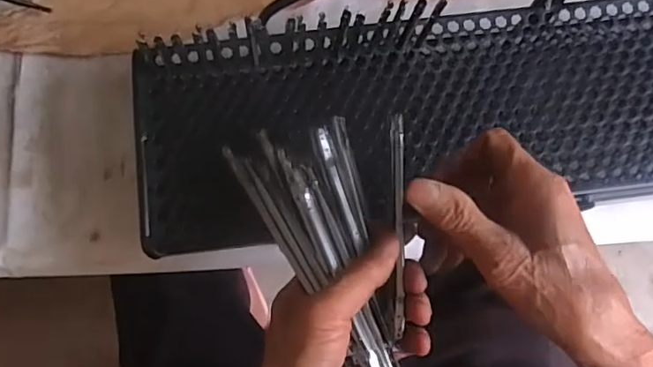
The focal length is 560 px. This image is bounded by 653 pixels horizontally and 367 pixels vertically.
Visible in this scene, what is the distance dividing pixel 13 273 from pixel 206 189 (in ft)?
0.65

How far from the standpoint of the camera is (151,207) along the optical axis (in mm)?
380

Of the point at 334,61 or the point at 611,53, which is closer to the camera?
the point at 334,61

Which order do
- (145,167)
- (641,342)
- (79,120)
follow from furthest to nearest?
(79,120) → (145,167) → (641,342)

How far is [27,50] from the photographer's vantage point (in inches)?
19.19

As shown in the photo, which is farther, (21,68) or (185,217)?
(21,68)

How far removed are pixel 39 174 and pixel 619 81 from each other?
511 millimetres

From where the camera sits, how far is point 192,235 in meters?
0.39

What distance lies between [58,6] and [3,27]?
50 mm

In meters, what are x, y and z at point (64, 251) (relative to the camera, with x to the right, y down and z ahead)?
(-0.210, 0.055, 0.450)

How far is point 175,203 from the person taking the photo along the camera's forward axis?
384 millimetres

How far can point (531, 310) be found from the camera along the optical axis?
28.4 cm

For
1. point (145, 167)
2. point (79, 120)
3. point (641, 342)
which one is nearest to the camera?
point (641, 342)

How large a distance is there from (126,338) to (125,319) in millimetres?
17

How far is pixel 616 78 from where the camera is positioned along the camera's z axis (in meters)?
0.50

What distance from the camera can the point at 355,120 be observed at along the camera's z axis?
0.39 m

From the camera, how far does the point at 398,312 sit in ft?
1.03

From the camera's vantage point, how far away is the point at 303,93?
401 mm

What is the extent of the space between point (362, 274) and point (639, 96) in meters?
0.35

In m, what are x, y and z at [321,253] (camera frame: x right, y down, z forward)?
(-0.003, 0.040, 0.322)

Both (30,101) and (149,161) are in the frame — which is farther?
(30,101)

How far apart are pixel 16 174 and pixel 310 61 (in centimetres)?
26.5

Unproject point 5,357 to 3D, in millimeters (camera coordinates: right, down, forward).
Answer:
(-631, 343, 1101)
